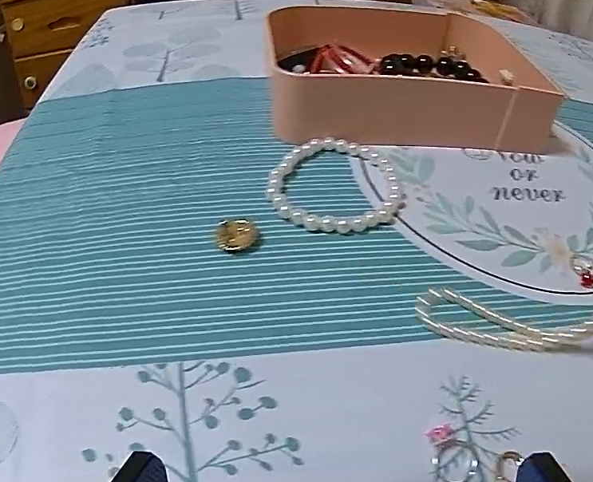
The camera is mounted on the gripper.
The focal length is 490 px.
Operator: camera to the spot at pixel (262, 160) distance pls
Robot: 0.272 m.
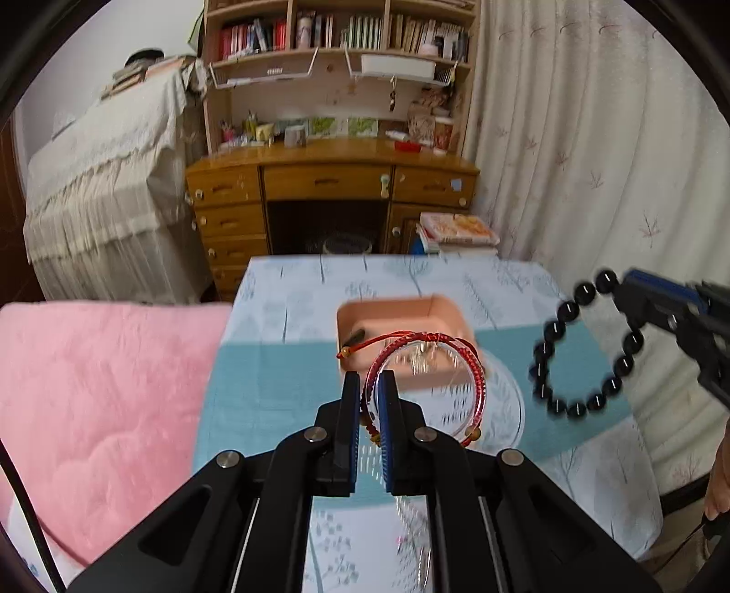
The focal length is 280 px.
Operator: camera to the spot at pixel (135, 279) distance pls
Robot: 1.073 m.
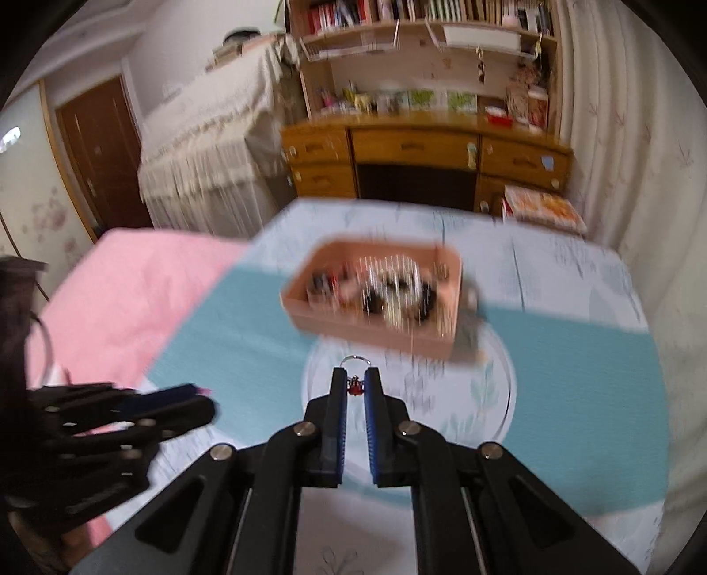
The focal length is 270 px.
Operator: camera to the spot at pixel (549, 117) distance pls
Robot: 0.681 m.
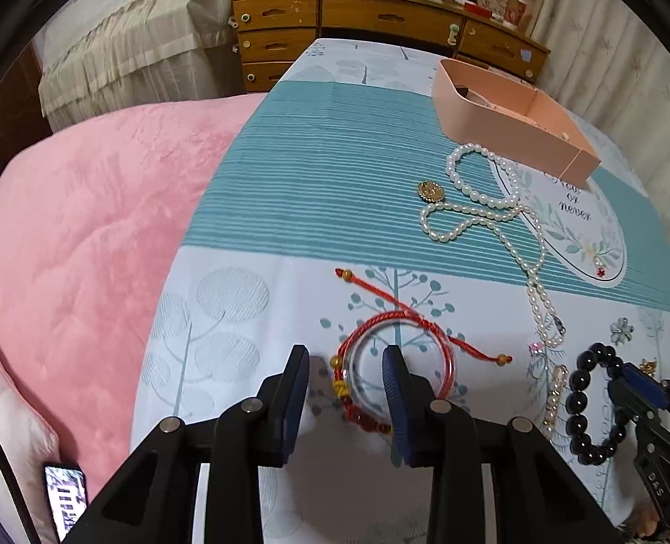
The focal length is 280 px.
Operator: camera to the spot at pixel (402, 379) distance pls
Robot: 0.088 m.
